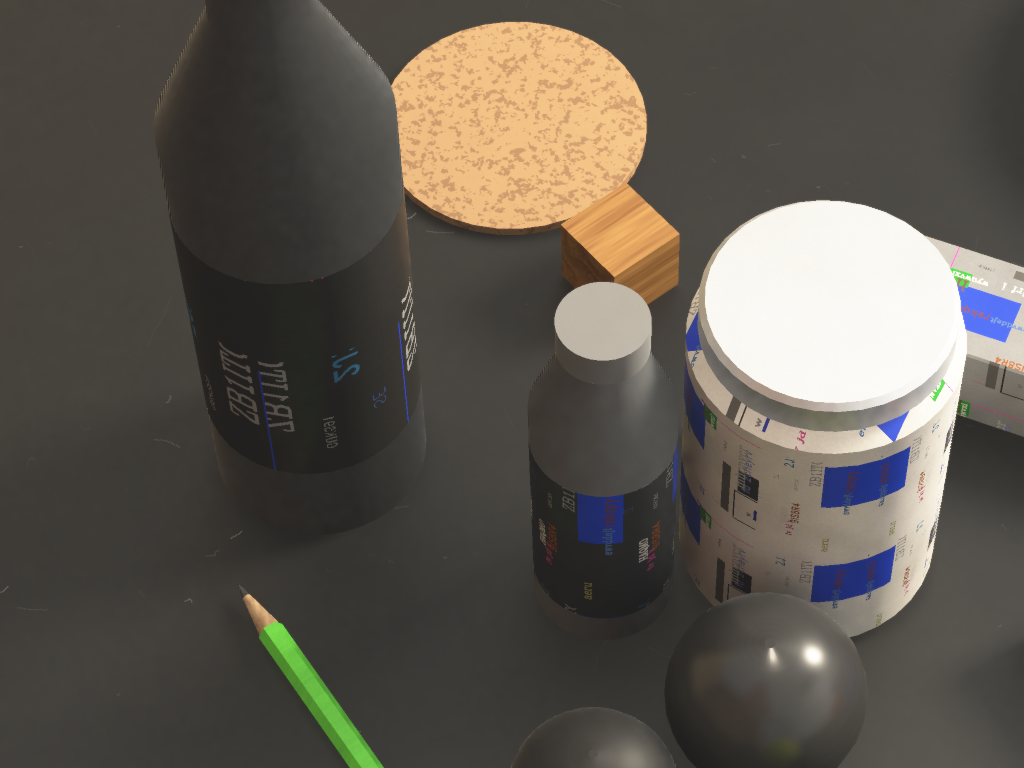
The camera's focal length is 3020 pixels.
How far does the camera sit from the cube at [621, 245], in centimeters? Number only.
111

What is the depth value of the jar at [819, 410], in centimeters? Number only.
93

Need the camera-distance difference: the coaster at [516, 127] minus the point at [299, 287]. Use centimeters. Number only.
22

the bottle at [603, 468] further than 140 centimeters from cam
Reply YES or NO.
NO.

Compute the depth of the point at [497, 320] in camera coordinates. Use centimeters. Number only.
113

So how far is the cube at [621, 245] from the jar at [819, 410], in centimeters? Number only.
19

